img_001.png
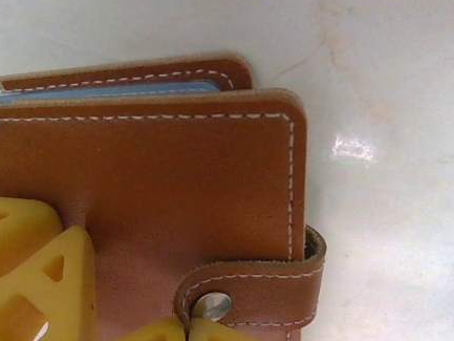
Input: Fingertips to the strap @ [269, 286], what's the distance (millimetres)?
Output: Roughly 22 millimeters
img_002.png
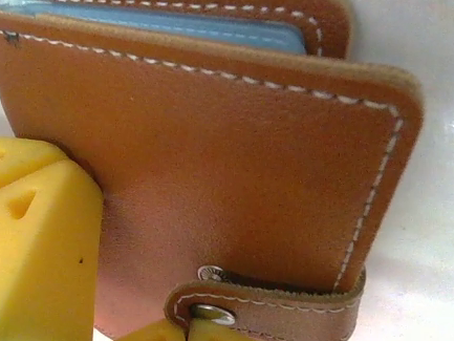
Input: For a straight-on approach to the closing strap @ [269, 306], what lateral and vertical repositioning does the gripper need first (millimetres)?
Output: Right by 15 millimeters / up by 19 millimeters
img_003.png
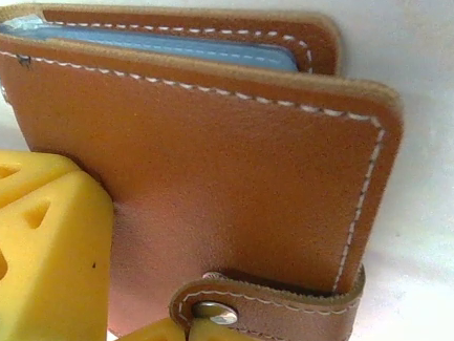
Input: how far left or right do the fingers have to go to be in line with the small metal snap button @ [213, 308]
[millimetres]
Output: Right by 5 millimeters
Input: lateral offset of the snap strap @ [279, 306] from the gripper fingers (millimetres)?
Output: Right by 17 millimeters
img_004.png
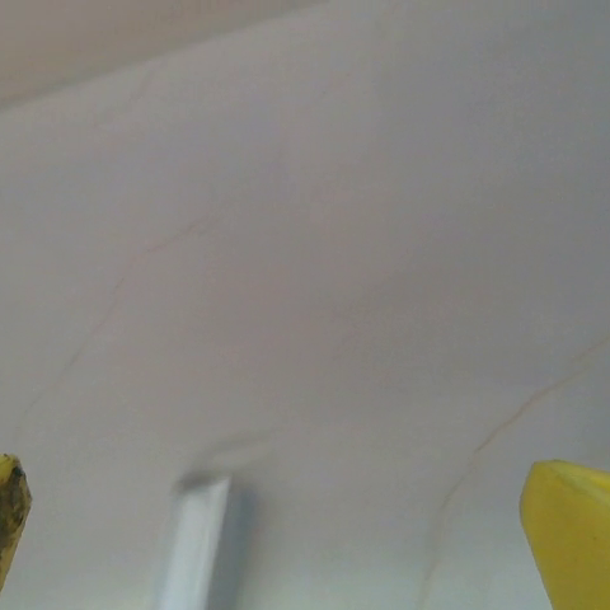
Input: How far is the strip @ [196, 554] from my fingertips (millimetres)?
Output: Roughly 201 millimeters
